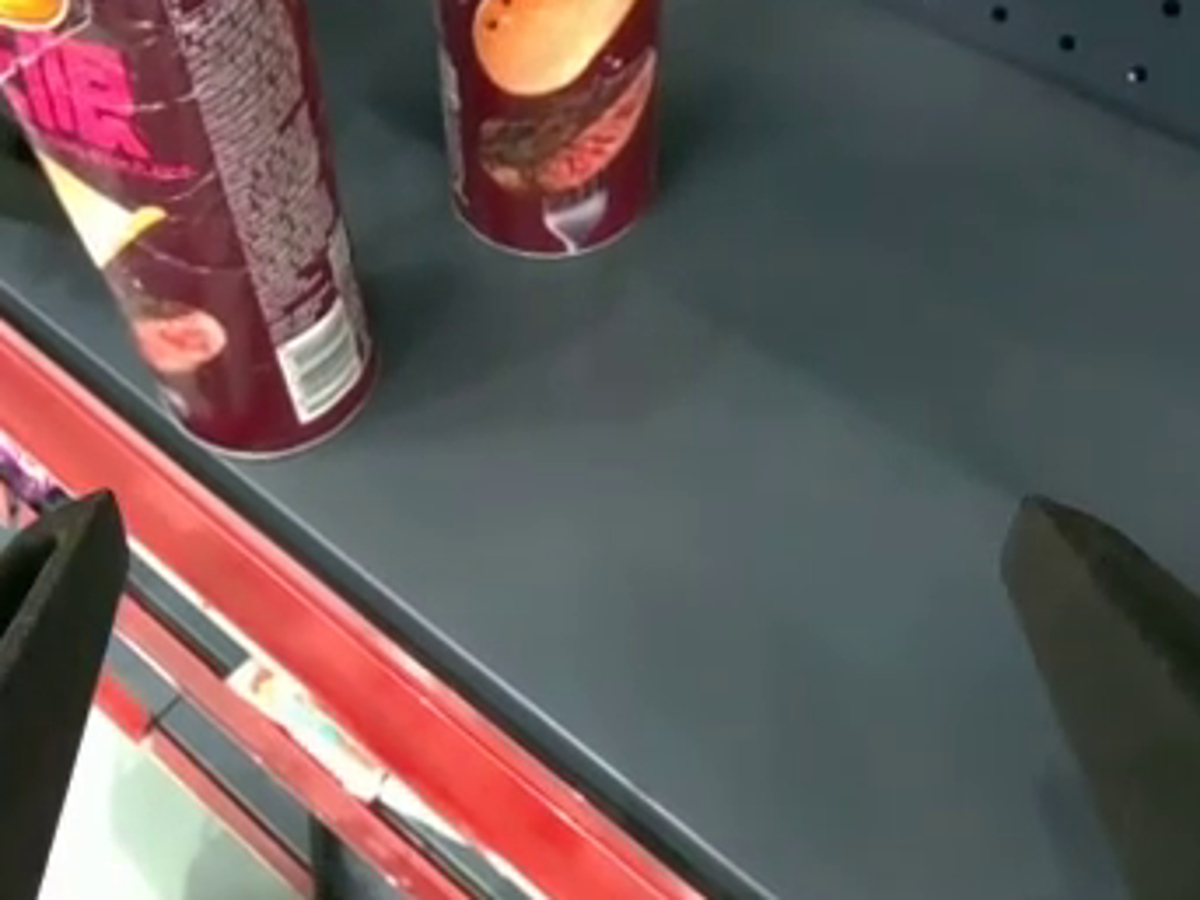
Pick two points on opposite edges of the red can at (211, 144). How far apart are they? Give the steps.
Real size ≈ 6.0 cm
Edge pixels: (72, 217), (317, 89)
Apparent size = √((317 − 72)² + (217 − 89)²) = 276 px
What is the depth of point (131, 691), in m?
1.203
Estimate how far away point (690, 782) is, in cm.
27.6
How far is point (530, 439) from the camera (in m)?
0.327
